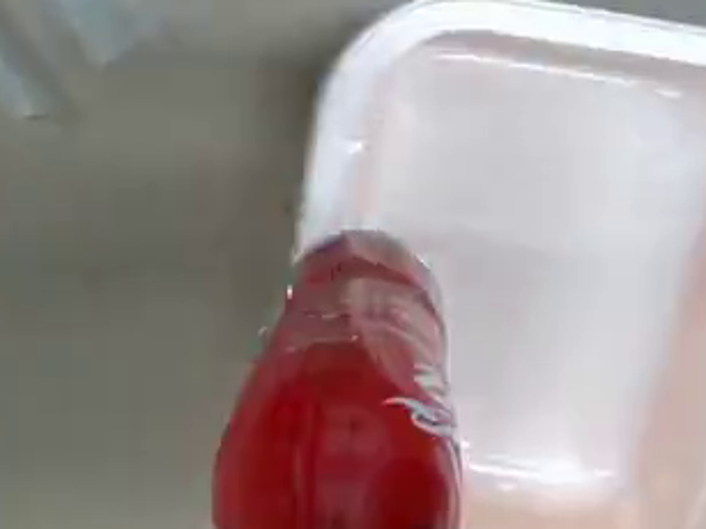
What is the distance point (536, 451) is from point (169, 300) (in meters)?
0.248

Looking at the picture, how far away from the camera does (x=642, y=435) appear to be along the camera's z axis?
541 millimetres

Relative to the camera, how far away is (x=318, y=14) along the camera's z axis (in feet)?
1.587

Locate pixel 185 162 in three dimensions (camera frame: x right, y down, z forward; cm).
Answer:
(-9.6, -5.9, 51.6)

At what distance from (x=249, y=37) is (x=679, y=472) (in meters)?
0.339

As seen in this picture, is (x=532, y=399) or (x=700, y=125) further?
(x=532, y=399)

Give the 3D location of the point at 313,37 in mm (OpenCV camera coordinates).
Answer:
(-21, -124, 488)

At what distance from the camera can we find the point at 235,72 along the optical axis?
497mm

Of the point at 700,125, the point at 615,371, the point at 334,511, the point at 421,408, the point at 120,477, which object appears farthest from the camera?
the point at 120,477

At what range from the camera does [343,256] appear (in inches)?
10.14

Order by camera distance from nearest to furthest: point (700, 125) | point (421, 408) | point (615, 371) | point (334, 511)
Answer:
point (334, 511) < point (421, 408) < point (700, 125) < point (615, 371)

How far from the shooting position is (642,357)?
0.534m

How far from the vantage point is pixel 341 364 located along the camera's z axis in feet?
0.580

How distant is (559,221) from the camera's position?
0.510 meters

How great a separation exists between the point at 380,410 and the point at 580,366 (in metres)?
0.400

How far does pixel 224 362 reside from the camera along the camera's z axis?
555 millimetres

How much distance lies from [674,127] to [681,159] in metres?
0.019

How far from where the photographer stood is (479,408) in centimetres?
55.2

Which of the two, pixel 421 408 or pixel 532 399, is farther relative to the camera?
pixel 532 399

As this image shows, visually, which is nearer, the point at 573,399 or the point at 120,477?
the point at 573,399

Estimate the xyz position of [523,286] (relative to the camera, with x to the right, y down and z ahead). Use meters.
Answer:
(0.101, 0.013, 0.525)

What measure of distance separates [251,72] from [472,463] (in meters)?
0.276

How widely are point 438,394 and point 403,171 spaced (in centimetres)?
33.3
